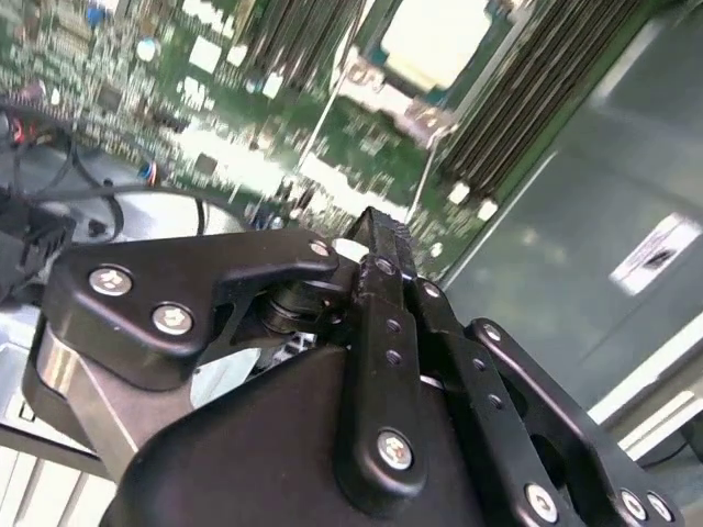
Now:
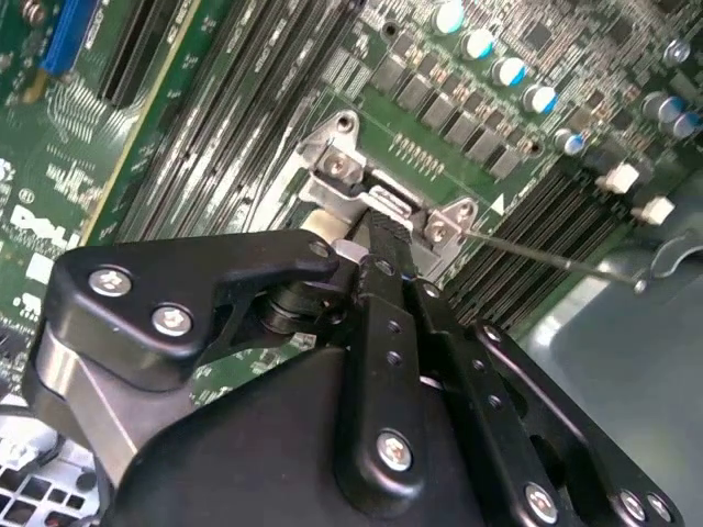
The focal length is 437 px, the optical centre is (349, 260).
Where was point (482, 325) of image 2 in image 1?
on the gripper
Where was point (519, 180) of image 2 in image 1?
out of view
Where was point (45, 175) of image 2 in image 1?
out of view
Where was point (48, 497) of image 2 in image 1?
hidden
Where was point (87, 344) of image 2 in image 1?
on the gripper
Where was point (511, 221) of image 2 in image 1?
out of view
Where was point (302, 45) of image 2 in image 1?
out of view
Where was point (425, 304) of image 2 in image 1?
on the gripper
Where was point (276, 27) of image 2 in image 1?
out of view
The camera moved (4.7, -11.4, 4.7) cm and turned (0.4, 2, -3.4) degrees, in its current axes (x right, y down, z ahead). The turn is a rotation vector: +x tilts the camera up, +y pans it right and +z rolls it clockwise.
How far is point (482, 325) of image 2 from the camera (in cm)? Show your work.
In image 1: it moves with the camera, so can't triangulate
Depth by eye ≈ 12.4 cm
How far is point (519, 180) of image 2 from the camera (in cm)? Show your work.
In image 1: out of view, so can't triangulate
Depth by eye ≈ 16.5 cm
